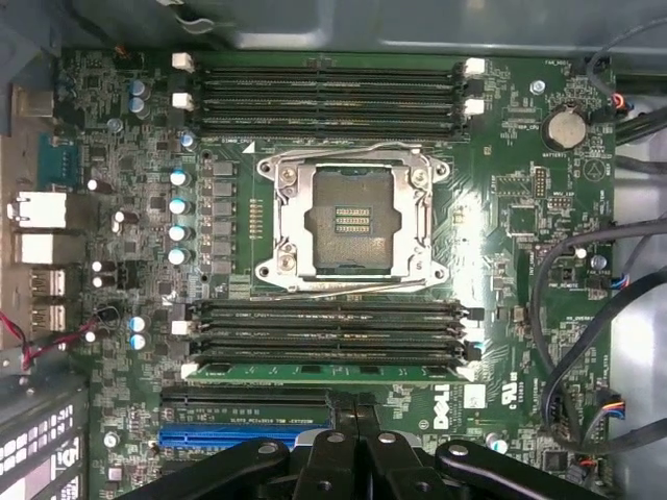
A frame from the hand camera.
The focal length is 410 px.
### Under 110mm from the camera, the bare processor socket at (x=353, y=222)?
no

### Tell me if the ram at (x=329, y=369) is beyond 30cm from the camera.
no

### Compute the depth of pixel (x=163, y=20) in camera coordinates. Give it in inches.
7.8in

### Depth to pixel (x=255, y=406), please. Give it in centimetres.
22.5cm

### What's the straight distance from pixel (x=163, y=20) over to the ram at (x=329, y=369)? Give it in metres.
0.192m

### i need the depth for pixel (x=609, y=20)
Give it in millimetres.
192mm

